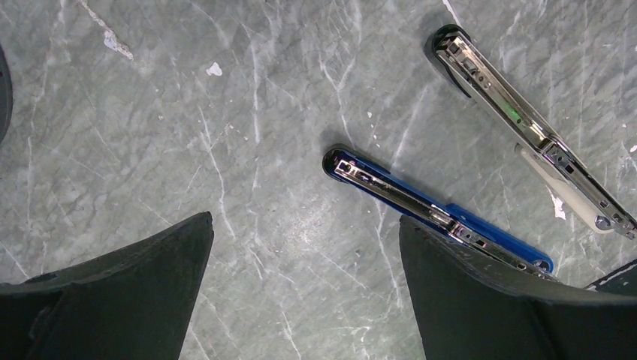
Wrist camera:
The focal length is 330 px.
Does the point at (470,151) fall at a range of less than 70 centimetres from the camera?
Yes

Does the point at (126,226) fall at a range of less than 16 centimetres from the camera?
No

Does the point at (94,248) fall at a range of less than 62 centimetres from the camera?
Yes

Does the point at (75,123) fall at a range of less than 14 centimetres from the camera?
No

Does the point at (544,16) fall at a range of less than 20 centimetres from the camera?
No

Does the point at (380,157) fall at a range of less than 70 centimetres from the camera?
Yes

